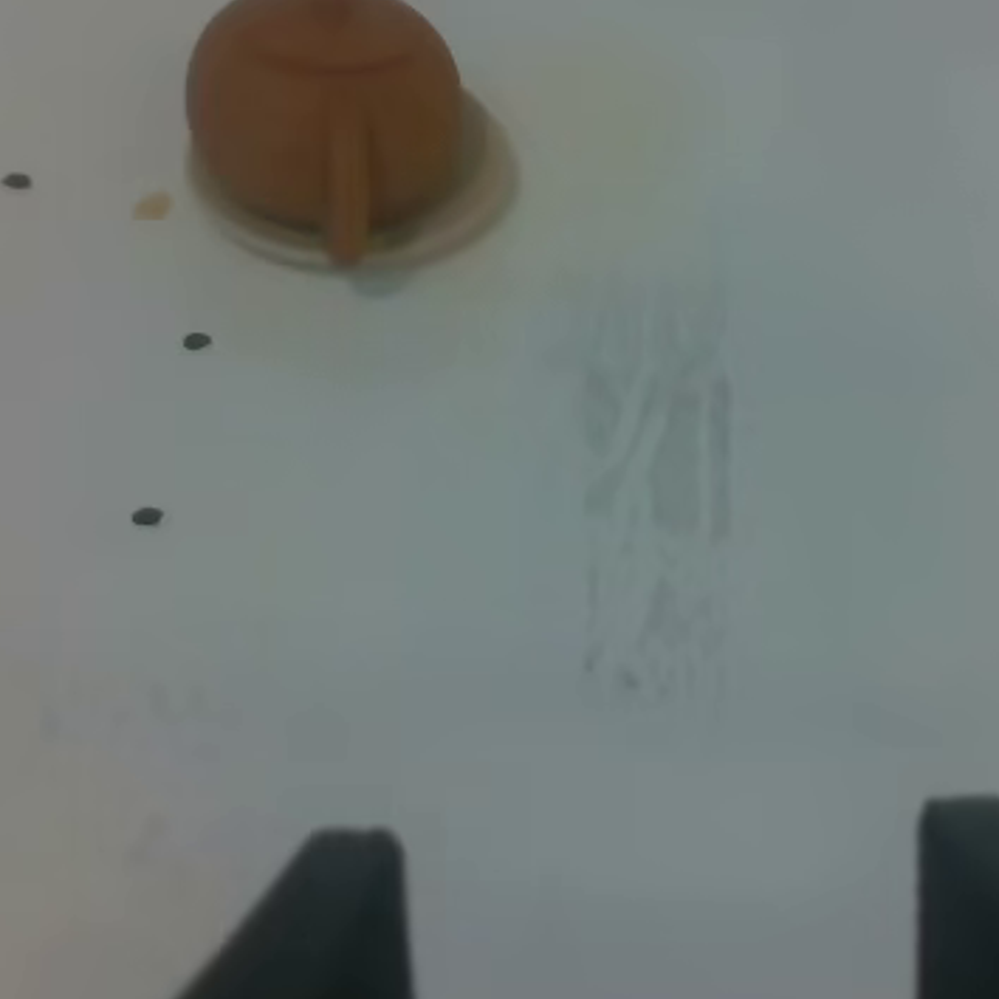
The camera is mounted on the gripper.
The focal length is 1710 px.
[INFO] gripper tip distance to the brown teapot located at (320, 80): 44.1cm
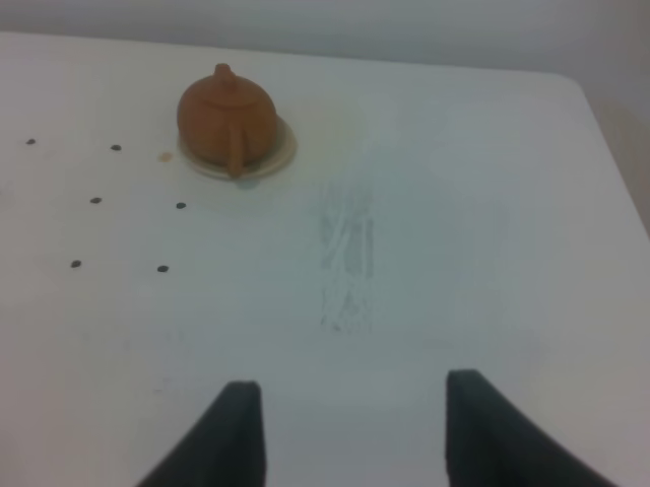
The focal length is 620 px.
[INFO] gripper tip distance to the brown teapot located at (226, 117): 43.9cm
